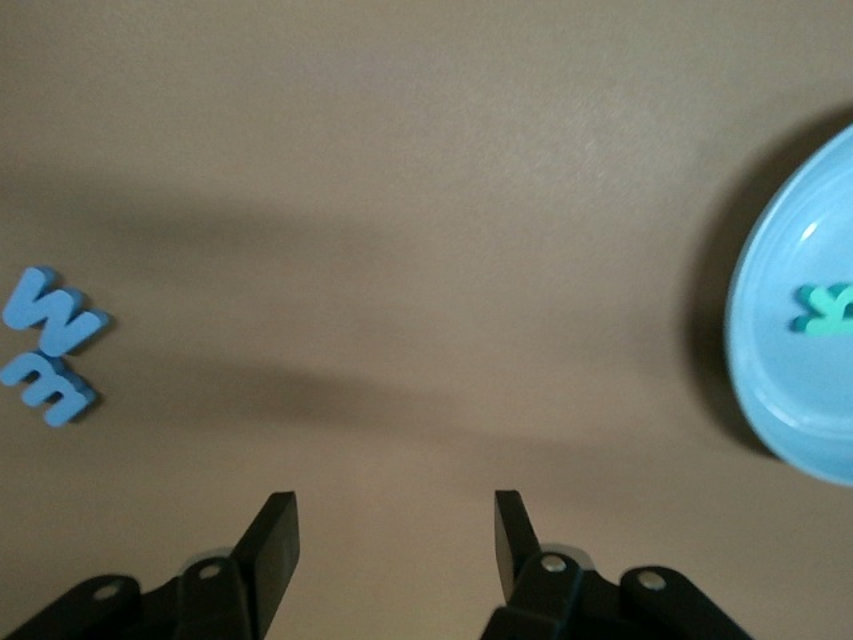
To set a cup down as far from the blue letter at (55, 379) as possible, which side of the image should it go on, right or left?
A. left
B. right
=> B
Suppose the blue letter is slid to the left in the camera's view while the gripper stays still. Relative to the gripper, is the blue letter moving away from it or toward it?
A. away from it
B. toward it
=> A
